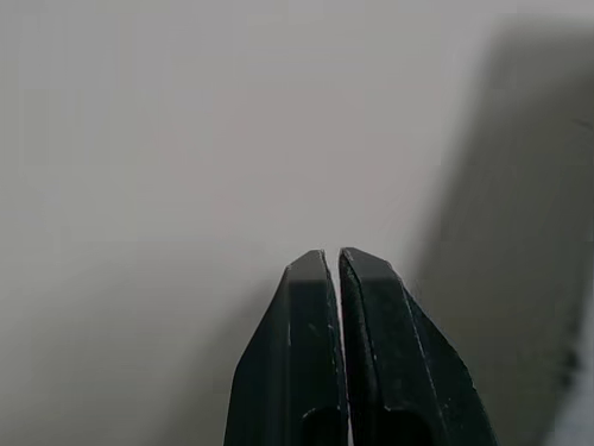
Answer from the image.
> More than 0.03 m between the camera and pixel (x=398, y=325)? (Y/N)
Y
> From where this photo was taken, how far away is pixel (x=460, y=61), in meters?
0.141 m
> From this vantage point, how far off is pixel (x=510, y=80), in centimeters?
13.3 cm
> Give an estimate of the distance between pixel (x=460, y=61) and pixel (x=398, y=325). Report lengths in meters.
0.102 m
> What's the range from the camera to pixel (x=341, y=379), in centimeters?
6.3 cm
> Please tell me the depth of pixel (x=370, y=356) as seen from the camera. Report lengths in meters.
0.065 m
